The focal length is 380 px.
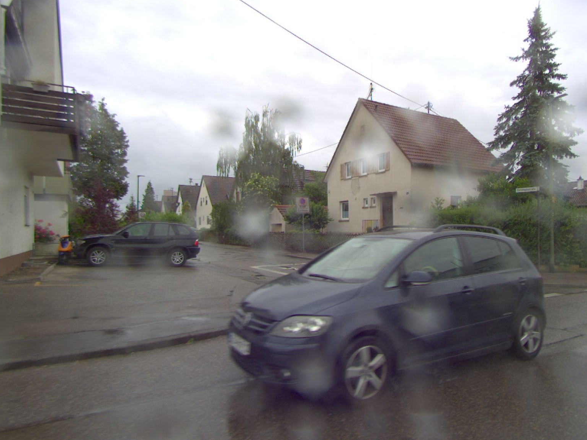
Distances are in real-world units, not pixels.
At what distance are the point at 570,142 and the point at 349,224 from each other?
45.7 feet

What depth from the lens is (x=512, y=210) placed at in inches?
552

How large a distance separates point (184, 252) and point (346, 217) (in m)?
13.9

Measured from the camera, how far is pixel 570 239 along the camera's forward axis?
14029 millimetres

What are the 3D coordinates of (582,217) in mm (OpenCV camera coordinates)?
(10988, -86, 14005)

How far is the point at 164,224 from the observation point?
16536 millimetres

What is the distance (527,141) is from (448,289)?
15159mm

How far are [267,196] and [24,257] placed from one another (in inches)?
793

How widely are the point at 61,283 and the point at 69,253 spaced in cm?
746

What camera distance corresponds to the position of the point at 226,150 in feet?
118

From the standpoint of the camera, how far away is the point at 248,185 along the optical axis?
32.1m

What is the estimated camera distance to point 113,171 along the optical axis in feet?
98.7

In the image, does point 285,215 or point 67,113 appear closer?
point 67,113

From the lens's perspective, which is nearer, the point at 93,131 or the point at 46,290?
the point at 46,290

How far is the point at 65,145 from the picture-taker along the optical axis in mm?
11200

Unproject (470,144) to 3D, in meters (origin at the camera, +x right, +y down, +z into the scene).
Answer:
(12.88, -5.28, 27.07)

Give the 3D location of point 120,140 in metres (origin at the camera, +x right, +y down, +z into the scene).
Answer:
(-13.93, -6.14, 30.89)

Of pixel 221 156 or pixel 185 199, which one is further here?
pixel 185 199

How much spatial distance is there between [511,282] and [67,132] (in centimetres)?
1040

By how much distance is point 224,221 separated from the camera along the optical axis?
41.4 meters

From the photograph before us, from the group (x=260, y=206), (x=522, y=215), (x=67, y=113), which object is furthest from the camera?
(x=260, y=206)

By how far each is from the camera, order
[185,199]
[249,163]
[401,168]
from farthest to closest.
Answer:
[185,199] → [249,163] → [401,168]

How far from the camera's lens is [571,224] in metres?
14.1
